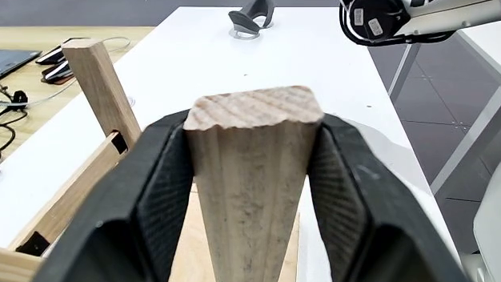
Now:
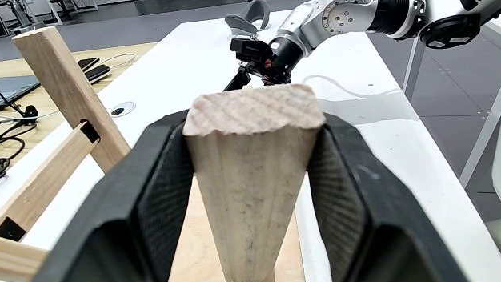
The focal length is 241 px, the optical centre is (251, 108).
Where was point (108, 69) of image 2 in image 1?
hidden
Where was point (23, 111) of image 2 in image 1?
[11, 95]
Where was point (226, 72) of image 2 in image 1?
[227, 73]
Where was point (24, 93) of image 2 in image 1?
[9, 71]
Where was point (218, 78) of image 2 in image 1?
[219, 80]
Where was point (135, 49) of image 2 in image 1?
[129, 31]
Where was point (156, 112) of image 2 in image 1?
[156, 112]
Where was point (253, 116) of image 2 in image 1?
moved
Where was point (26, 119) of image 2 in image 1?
[15, 105]
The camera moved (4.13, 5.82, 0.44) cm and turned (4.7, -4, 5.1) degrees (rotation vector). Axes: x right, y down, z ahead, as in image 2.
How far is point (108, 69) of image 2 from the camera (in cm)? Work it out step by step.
Same point in image 1: hidden, so can't triangulate
Estimated depth ~ 75.0 cm
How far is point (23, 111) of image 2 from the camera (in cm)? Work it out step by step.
Same point in image 1: (11, 95)
Lens distortion: small
Corrected for the turn = (11, 95) rotated by (-4.7, 4, -5.1) degrees = (43, 134)
Disparity in y = 134 - 111 = 23 px
Pixels from centre = 134 - 108 = 26 px
Depth = (focal length * move down - pixels from centre * move ahead) / disparity = (241 * 5.82 - 26 * 0.44) / 23 = (1402.62 - 11.44) / 23 = 1391.18 / 23 = 60.5 cm
